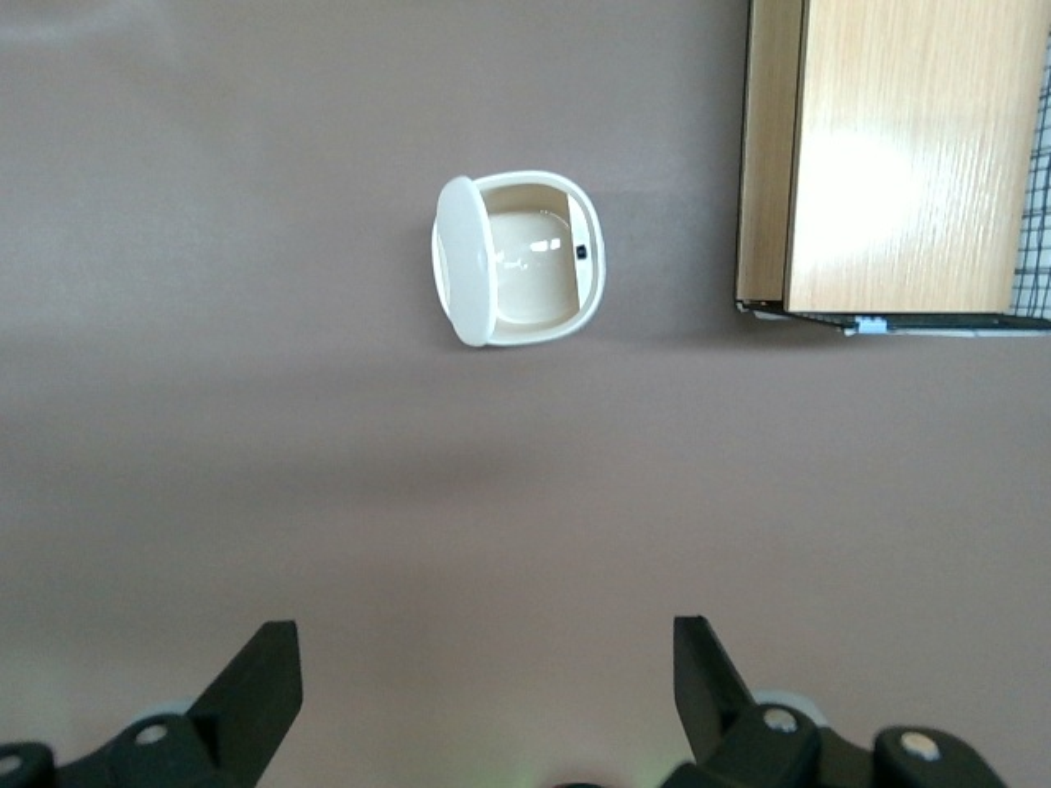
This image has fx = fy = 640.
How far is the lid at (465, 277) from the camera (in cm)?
44.2
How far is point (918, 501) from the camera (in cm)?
63.7
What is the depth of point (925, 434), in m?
0.623
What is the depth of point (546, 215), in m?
0.595
